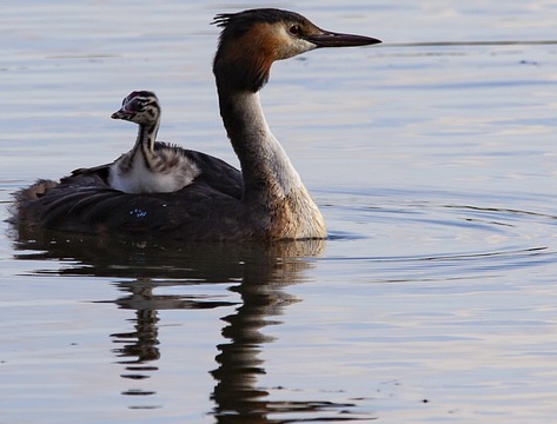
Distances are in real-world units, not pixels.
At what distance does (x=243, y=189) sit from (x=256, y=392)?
13.5ft

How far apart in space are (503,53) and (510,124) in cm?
375

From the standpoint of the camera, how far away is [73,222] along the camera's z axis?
11886 mm

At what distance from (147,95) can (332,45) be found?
1.18m

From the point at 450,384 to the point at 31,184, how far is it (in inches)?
236

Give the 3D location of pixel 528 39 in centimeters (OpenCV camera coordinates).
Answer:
(252, -174, 1950)

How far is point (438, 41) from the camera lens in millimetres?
19372

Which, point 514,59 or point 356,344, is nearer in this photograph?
point 356,344

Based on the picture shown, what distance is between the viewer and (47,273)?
34.4 ft

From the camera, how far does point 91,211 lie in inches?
465

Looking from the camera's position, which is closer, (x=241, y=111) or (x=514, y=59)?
(x=241, y=111)

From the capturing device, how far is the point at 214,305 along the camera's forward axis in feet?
31.4

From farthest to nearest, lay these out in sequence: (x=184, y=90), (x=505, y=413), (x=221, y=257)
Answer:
(x=184, y=90) → (x=221, y=257) → (x=505, y=413)

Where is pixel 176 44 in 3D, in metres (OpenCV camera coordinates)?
(-1.03, -1.68, 19.38)

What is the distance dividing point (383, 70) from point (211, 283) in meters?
8.05

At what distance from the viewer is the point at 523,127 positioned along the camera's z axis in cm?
1500

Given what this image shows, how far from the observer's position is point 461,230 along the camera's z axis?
11.7 meters

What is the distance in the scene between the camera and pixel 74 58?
18.6 metres

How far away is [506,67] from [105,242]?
725cm

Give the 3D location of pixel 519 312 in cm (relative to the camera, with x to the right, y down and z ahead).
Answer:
(116, 48, 926)

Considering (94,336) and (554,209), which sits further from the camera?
(554,209)

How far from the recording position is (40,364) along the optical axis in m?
8.29

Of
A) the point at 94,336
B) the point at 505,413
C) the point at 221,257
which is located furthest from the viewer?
the point at 221,257
